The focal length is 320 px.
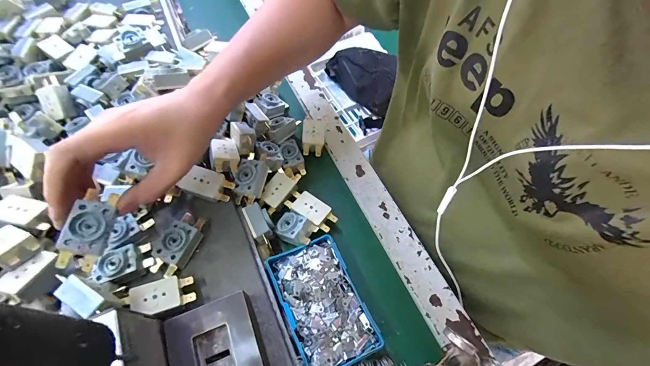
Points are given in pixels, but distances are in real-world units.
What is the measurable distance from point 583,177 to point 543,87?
2.45 inches

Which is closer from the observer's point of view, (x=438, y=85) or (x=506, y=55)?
(x=506, y=55)

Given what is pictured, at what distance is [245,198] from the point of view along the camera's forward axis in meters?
0.336

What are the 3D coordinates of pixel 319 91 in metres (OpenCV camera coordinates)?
(-0.008, -0.131, 0.454)

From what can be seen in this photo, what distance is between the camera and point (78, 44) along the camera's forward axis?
15.92 inches

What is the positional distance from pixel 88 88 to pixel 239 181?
0.217 meters

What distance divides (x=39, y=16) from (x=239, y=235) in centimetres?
41.4

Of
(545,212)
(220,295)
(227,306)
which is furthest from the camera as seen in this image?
(220,295)

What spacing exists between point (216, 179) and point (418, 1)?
0.259m

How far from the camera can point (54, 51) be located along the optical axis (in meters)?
0.401

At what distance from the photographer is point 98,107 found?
0.356m

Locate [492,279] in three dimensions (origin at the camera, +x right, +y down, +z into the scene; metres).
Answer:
(0.158, 0.091, 0.297)

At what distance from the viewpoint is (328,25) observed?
0.349 m

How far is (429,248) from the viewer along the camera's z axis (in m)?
0.346

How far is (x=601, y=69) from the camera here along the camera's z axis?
6.74 inches

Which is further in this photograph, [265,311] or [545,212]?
[265,311]

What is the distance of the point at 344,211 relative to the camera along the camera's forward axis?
13.93 inches

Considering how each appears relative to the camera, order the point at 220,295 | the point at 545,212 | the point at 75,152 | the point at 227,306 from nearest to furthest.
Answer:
the point at 75,152
the point at 545,212
the point at 227,306
the point at 220,295

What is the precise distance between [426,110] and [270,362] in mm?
280

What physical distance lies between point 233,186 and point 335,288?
0.477 feet

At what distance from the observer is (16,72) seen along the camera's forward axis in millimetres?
382

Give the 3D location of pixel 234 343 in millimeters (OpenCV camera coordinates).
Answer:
(-71, 125, 246)
